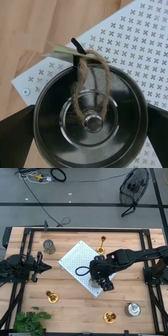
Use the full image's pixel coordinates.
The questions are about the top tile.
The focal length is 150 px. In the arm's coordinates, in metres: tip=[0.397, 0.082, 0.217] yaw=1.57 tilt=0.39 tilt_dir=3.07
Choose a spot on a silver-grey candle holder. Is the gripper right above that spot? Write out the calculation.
Silver-grey candle holder: at (90, 121)
Where the gripper would land: (89, 110)
Offset right in the image ~ -0.003 m
Offset up in the image ~ -0.003 m
Image right, in the arm's axes = (cos(yaw), sin(yaw)) = (cos(1.57), sin(1.57)) = (0.001, 1.000)
Image up, in the arm's axes = (-sin(yaw), cos(yaw)) = (-1.000, 0.001)
Move = offset right * image right + offset up * image up = -0.003 * (0.001, 1.000) + (-0.003) * (-1.000, 0.001) = (0.003, -0.003) m
Goal = tip + move = (0.397, 0.082) + (0.003, -0.003) = (0.400, 0.079) m
Distance to move = sqrt(0.003**2 + (-0.003)**2) = 0.004 m
Lined up (within 0.02 m)? 0.004 < 0.02, so yes
